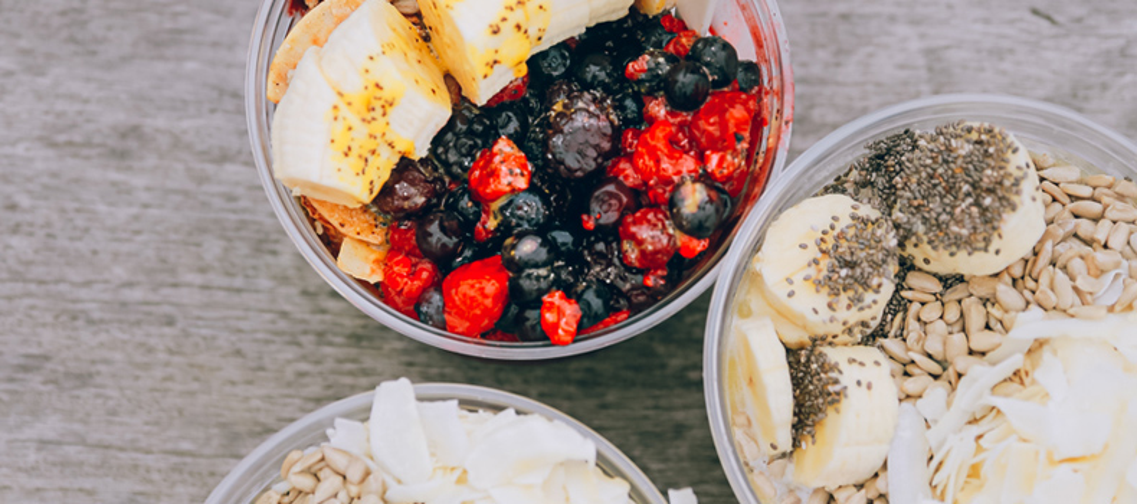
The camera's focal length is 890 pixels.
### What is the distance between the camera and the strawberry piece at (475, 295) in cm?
Maybe 21 cm.

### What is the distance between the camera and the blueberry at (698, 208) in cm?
Maybe 20 cm.

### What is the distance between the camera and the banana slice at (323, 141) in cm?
Maybe 19 cm.

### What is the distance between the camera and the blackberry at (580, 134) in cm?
Maybe 20 cm.

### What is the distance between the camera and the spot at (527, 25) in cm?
Maybe 20 cm.

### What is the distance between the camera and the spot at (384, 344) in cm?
Maybe 25 cm.

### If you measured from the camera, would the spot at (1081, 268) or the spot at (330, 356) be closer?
The spot at (1081, 268) sits closer.

